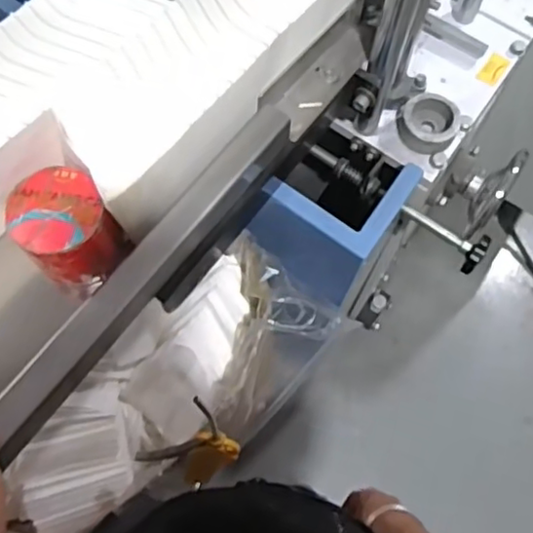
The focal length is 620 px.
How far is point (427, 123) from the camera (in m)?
0.823
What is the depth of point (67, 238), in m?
0.542
